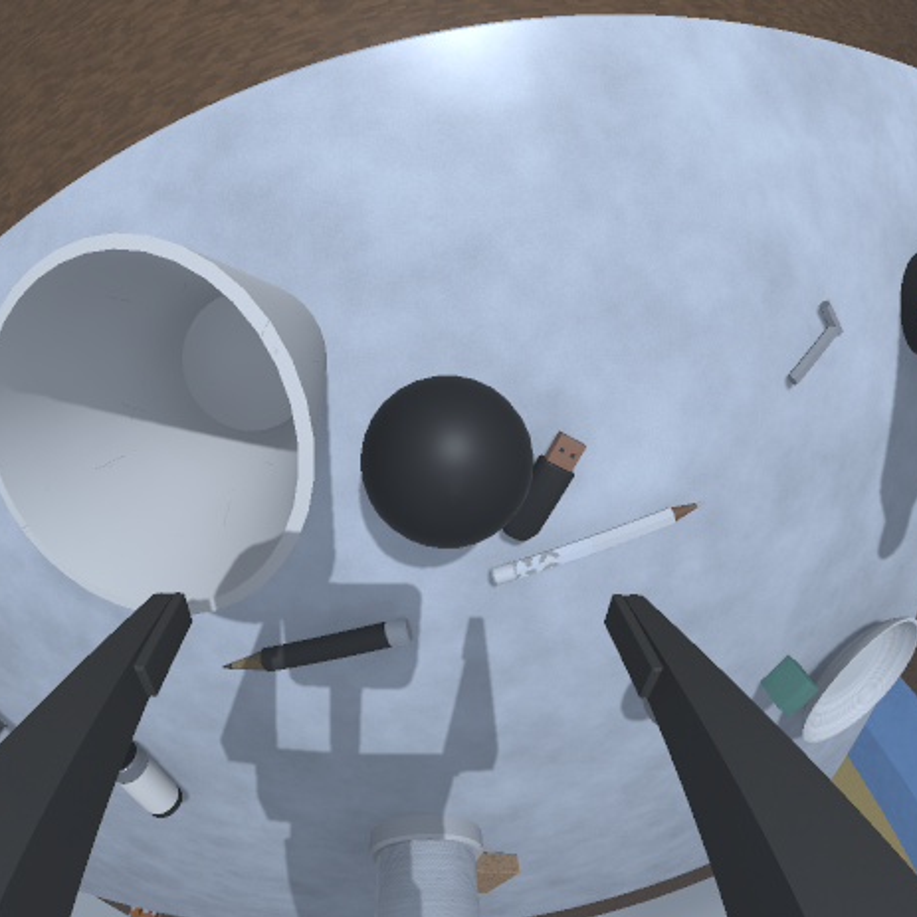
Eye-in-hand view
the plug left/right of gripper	right
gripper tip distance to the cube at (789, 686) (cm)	31.3
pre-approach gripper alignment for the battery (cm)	left: 17.7, down: 24.4
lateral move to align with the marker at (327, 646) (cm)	left: 3.4
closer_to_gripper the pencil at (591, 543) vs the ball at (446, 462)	ball
